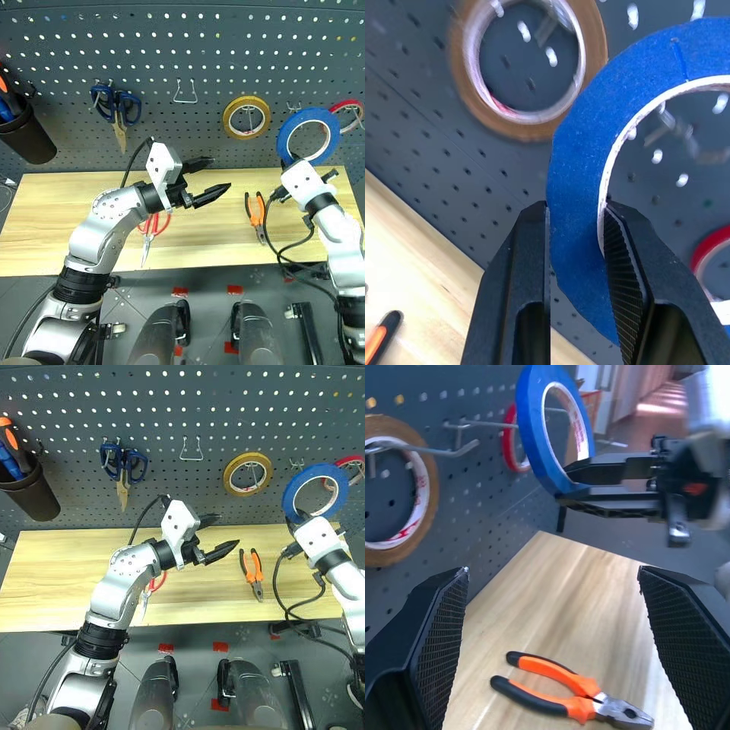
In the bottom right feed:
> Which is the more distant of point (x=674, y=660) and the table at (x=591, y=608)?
The table at (x=591, y=608).
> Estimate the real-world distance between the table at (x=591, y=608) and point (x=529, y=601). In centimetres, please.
8.7 cm.
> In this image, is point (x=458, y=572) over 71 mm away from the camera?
Yes.
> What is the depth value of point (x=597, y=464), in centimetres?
24.6 cm.
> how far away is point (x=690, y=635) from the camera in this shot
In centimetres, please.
7.5 cm.
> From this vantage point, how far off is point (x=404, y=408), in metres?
0.213 m.
